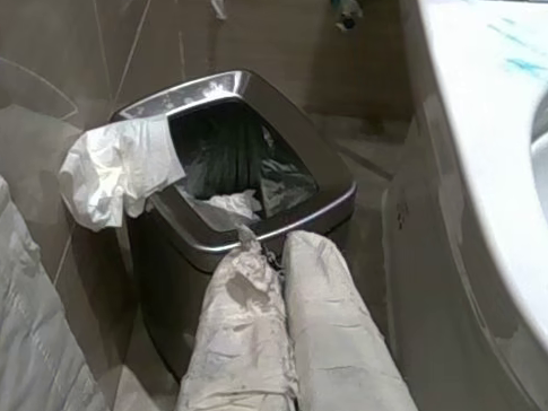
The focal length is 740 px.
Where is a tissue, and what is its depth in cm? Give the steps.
Location: (119, 166)
Edge pixels: (61, 191), (177, 155)
Apparent size = √((177 - 61)² + (191 - 155)²) = 121 px
True size ≈ 10.6 cm
Distance from the camera = focal length · true size / apparent size = 740 · 10.6 / 121 = 64.8 cm
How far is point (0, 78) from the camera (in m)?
0.493
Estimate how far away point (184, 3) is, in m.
1.062
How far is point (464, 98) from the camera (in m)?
0.538
